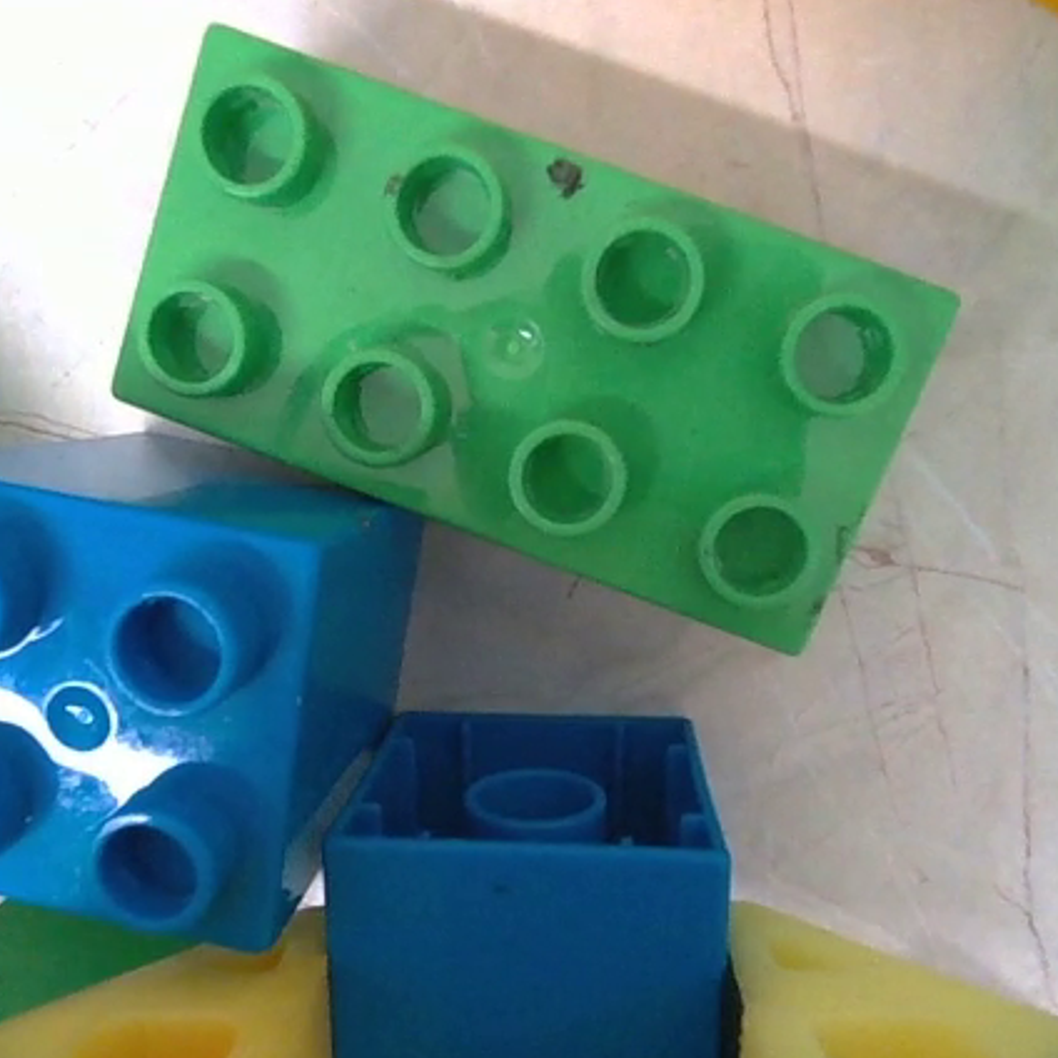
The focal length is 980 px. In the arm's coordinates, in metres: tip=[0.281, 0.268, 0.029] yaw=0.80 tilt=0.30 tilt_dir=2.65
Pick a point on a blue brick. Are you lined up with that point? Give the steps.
Blue brick: at (530, 867)
Where the gripper would land: (525, 959)
Offset right in the image ≈ 0.002 m
Offset up in the image ≈ 0.017 m
Image right, in the arm's axes = (cos(yaw), sin(yaw)) = (cos(0.80), sin(0.80)) = (0.697, 0.717)
Image up, in the arm's axes = (-sin(yaw), cos(yaw)) = (-0.717, 0.697)
Move = offset right · image right + offset up · image up = 0.002 · (0.697, 0.717) + 0.017 · (-0.717, 0.697) = (-0.011, 0.013) m
New position = tip + move = (0.281, 0.268) + (-0.011, 0.013) = (0.270, 0.281) m
Length of the move = √((-0.011)² + 0.013²) = 0.017 m
Lined up (within 0.02 m)? 0.017 < 0.02, so yes
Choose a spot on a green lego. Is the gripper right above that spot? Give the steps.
Green lego: at (525, 343)
Where the gripper would land: (525, 959)
Offset right in the image ≈ 0.001 m
Offset up in the image ≈ 0.057 m
Image right, in the arm's axes = (cos(yaw), sin(yaw)) = (cos(0.80), sin(0.80)) = (0.697, 0.717)
Image up, in the arm's axes = (-sin(yaw), cos(yaw)) = (-0.717, 0.697)
Move = offset right · image right + offset up · image up = 0.001 · (0.697, 0.717) + 0.057 · (-0.717, 0.697) = (-0.040, 0.040) m
New position = tip + move = (0.281, 0.268) + (-0.040, 0.040) = (0.241, 0.308) m
Length of the move = √((-0.040)² + 0.040²) = 0.057 m
Lined up (within 0.02 m)? 0.057 ≥ 0.02, so no
